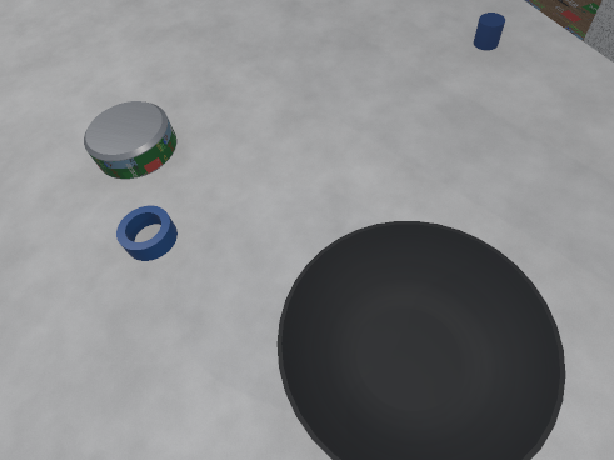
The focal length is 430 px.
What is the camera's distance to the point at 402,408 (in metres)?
0.291

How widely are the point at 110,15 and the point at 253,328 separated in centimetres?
54.1

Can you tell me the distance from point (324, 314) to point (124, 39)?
496 millimetres

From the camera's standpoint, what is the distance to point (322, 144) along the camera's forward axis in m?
0.444

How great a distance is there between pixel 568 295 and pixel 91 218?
1.395 feet

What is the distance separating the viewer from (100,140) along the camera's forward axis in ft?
1.402

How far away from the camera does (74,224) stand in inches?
16.40

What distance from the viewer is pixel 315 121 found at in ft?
1.521

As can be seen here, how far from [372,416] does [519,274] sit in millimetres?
140

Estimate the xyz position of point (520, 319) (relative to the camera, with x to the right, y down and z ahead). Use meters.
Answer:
(0.147, 0.062, 0.290)

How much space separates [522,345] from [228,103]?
1.270ft

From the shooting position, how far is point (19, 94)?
0.542m

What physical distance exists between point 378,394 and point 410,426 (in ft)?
0.096

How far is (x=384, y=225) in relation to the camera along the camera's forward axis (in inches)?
12.69

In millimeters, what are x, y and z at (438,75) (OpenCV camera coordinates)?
(151, -177, 487)

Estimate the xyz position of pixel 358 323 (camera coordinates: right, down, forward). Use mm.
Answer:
(40, 72, 327)

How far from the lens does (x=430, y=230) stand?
32.0 cm

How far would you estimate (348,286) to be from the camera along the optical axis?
0.331m
